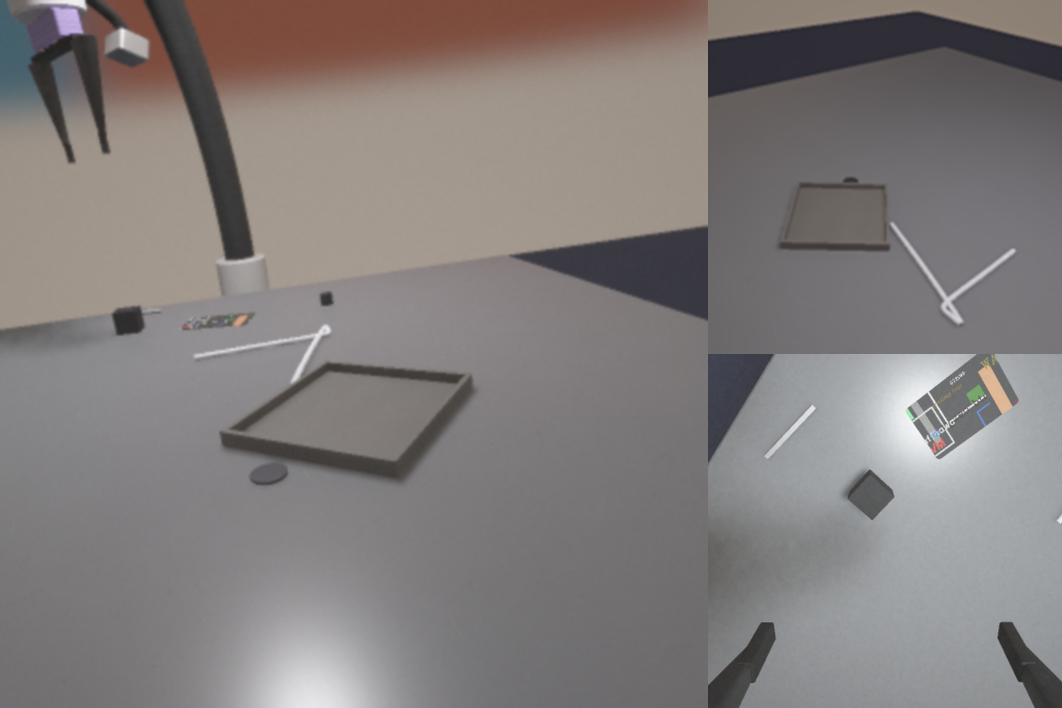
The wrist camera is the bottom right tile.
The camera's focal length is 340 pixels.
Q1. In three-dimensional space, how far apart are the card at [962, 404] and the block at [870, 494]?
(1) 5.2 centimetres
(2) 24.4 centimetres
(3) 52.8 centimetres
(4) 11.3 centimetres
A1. (4) 11.3 centimetres

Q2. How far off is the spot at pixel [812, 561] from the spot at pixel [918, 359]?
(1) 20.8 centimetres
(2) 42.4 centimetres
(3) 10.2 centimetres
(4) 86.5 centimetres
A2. (1) 20.8 centimetres

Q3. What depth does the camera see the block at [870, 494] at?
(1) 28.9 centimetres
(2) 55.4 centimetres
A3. (1) 28.9 centimetres

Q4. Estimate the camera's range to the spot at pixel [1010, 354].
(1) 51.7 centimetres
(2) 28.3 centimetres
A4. (2) 28.3 centimetres

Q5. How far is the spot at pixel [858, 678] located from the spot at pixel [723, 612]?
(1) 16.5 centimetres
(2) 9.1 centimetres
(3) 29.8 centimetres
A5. (1) 16.5 centimetres

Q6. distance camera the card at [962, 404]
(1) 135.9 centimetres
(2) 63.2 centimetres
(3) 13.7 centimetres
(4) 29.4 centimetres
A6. (4) 29.4 centimetres

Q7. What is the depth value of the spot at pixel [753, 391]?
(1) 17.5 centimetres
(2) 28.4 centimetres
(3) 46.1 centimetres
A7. (2) 28.4 centimetres

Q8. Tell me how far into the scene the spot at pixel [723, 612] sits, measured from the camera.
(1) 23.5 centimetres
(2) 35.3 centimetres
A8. (2) 35.3 centimetres

